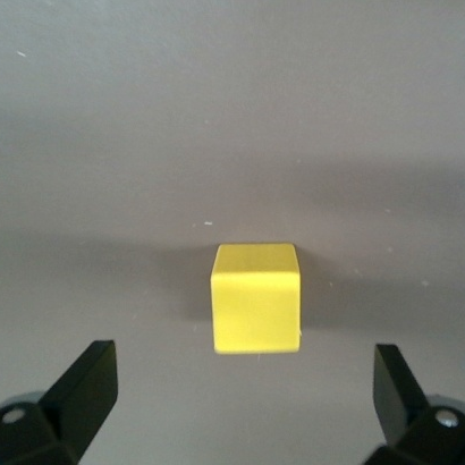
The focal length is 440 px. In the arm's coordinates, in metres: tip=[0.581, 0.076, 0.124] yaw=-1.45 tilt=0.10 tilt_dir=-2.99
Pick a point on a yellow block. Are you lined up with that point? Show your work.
Yellow block: pixel (256, 277)
Where the gripper would land: (257, 266)
Offset right in the image ≈ 0.000 m
Offset up in the image ≈ -0.003 m
Image right, in the arm's axes = (cos(yaw), sin(yaw)) = (cos(-1.45), sin(-1.45)) = (0.121, -0.993)
Image up, in the arm's axes = (-sin(yaw), cos(yaw)) = (0.993, 0.121)
Move = offset right × image right + offset up × image up = 0.000 × (0.121, -0.993) + (-0.003) × (0.993, 0.121) = (-0.003, 0.000) m
Target = tip + move = (0.581, 0.076) + (-0.003, 0.000) = (0.578, 0.076) m
Distance to move = √((-0.003)² + 0.000²) = 0.003 m
Lined up (within 0.02 m)? 0.003 < 0.02, so yes
